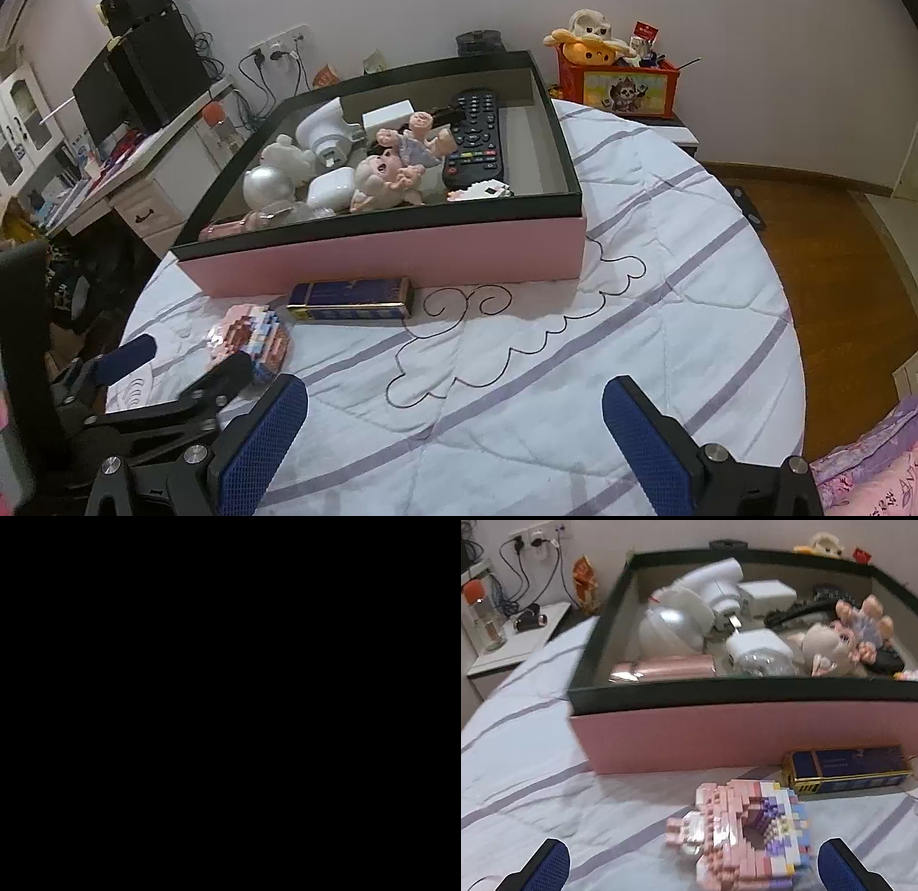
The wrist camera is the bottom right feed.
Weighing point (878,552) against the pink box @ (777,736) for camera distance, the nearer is the pink box @ (777,736).
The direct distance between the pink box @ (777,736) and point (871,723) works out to 0.053 m.
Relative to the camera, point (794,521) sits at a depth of 0.913 m.
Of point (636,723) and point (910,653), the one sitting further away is point (910,653).
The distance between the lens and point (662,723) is 0.136 m.
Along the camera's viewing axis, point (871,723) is 0.139 m out.
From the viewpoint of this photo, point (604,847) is 0.128 m away.
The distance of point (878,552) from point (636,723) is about 1.323 m.
